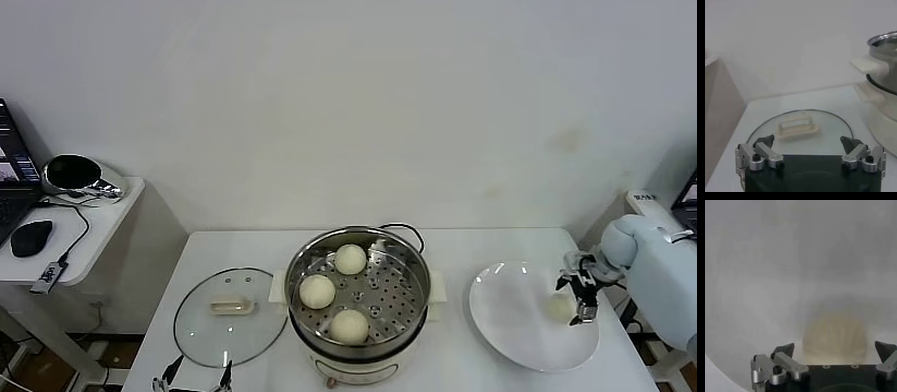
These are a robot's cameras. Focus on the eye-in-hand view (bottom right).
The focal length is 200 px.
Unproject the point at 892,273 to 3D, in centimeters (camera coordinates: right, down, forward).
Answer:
(11.7, -2.9, 24.1)

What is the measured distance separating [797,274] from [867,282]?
3.44 inches

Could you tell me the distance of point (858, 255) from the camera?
0.784 feet

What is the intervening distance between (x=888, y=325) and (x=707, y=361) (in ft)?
0.748

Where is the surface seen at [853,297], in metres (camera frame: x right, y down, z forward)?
(0.066, 0.002, 0.244)

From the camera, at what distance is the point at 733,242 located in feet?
0.767

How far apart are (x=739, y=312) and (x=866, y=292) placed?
15.6 cm

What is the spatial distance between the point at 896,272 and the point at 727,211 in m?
0.210

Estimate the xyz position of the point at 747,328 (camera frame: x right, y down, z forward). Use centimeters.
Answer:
(-6.2, 3.9, 24.3)

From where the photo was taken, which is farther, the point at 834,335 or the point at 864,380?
the point at 834,335

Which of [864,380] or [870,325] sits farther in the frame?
[870,325]

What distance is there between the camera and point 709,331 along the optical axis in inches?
9.12

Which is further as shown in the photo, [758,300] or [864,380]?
[758,300]

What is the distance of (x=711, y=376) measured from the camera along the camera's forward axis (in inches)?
9.89

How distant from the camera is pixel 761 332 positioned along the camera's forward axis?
245 millimetres

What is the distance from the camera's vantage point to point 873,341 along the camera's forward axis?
24.8 cm

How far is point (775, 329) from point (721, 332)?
60 millimetres

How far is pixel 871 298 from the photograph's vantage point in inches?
9.61

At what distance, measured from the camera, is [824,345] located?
0.810 ft

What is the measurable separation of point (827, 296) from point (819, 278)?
0.024 m

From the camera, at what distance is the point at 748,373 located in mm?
230
